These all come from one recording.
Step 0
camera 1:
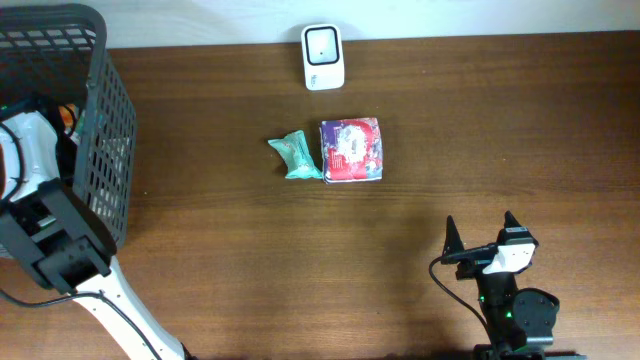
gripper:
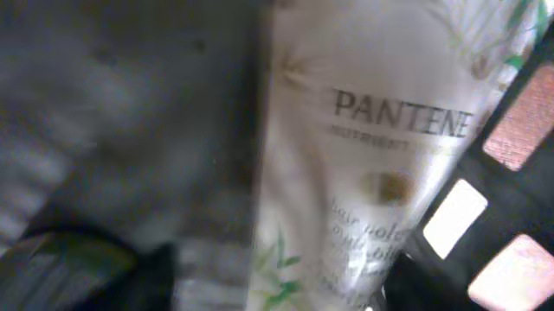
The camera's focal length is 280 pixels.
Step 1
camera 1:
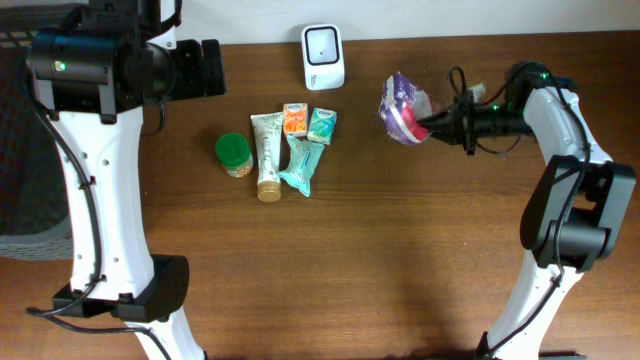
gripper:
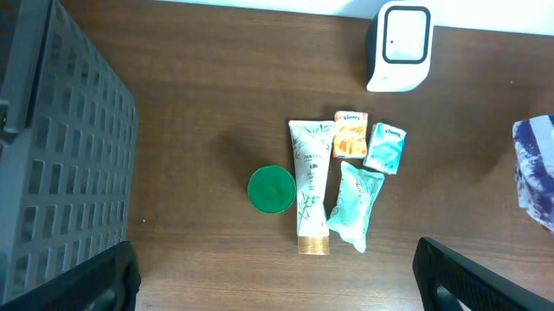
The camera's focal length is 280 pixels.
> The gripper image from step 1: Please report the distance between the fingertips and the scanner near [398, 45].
0.44 m.
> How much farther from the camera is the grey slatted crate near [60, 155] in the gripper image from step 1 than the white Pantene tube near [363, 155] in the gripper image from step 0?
0.17 m.
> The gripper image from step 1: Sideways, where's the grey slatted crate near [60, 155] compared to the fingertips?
Left by 0.20 m.
